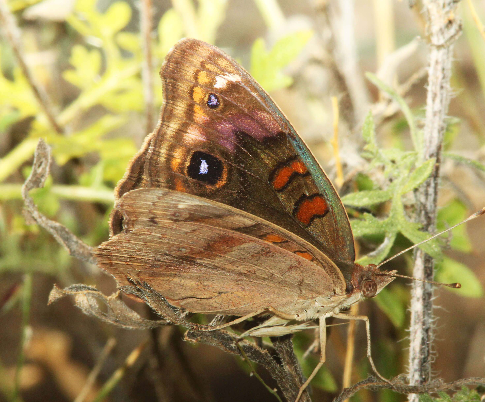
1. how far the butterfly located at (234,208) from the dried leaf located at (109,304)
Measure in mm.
approx. 13 mm
